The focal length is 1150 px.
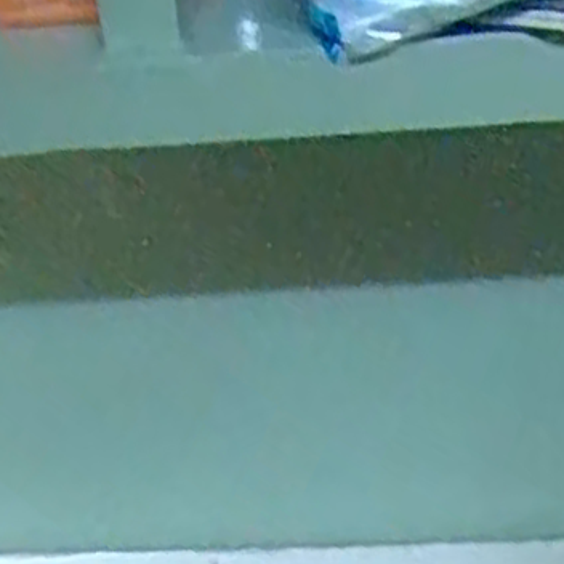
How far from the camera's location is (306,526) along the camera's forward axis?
3.996 feet

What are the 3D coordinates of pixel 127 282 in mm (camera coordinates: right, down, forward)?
(-143, 1, 1057)

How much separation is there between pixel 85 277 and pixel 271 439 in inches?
11.16

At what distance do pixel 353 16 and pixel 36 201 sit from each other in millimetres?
466

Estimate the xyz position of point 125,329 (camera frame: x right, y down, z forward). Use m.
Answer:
(-0.151, 0.046, 1.106)

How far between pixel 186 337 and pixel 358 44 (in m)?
0.623

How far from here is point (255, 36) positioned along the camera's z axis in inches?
27.44

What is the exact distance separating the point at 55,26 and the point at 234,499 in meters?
0.704

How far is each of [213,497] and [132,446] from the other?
0.353 ft

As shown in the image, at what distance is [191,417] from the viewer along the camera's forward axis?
1.202 meters

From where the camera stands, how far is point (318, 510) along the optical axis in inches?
47.53

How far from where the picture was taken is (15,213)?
928mm

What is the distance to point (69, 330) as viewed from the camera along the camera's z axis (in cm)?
107.8

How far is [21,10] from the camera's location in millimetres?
613

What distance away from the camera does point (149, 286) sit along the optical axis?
106.5 cm

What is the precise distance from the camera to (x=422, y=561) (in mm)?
924

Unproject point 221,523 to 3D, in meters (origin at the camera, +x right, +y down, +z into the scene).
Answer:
(-0.064, 0.258, 1.223)
